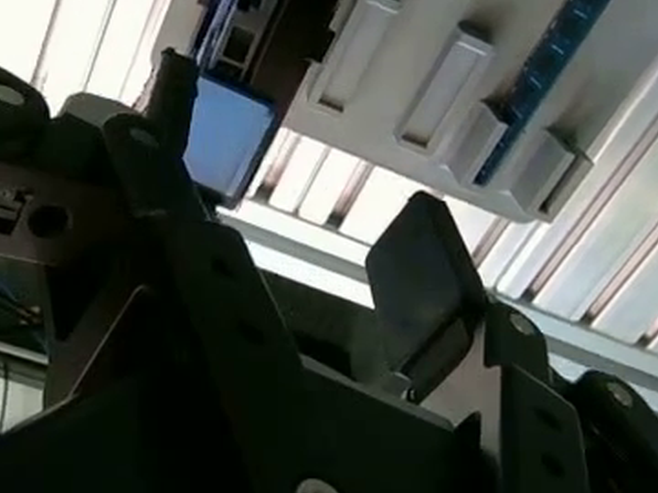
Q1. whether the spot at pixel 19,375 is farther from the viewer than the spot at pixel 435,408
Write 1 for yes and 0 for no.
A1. 1

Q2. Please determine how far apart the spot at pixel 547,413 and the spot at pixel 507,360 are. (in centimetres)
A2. roughly 1.8 centimeters

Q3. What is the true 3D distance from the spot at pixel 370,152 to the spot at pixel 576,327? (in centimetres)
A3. roughly 16.7 centimeters

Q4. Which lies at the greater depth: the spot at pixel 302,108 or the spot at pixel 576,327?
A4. the spot at pixel 576,327

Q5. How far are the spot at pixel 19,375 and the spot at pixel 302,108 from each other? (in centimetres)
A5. roughly 114.3 centimeters

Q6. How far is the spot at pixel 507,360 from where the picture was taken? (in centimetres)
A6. roughly 11.8 centimeters

